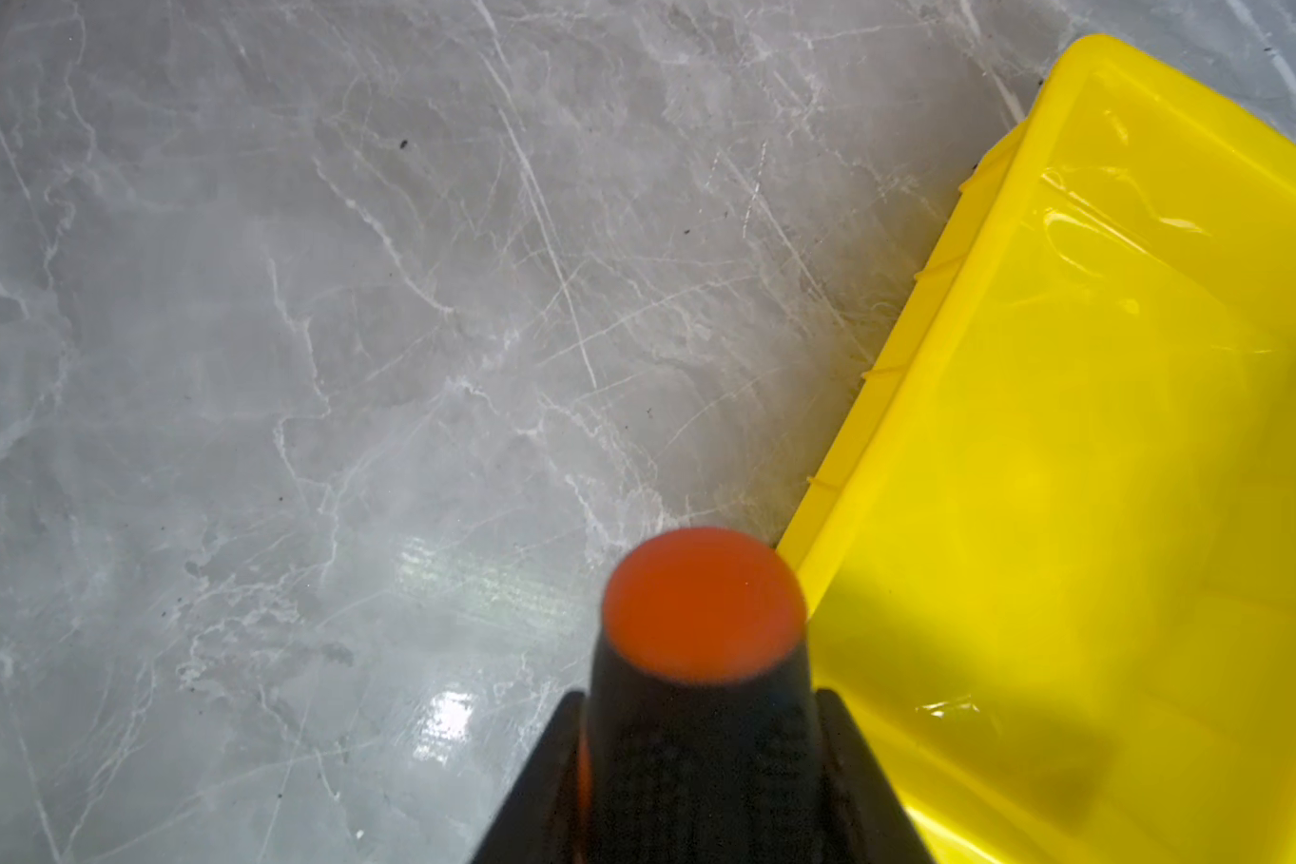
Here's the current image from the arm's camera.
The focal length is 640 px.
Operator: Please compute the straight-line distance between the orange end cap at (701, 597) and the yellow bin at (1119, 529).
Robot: about 0.271 meters
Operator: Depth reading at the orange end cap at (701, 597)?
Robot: about 0.066 meters
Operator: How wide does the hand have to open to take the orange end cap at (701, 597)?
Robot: about 0.021 meters
